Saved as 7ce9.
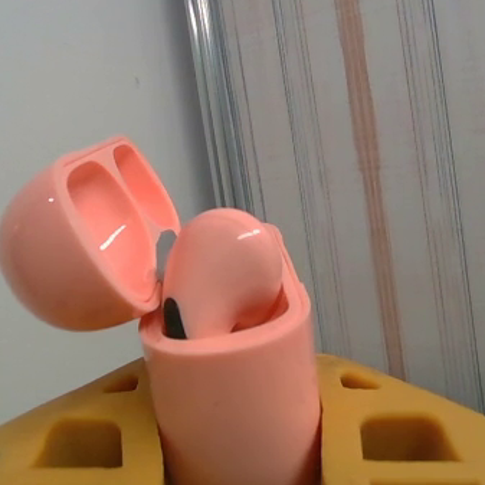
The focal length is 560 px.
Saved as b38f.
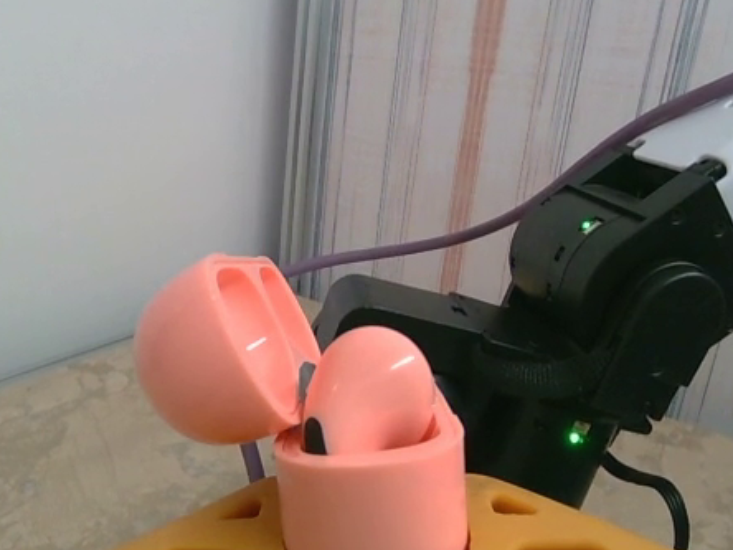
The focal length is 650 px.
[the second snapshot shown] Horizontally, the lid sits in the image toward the left.
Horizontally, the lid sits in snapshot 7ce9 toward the left.
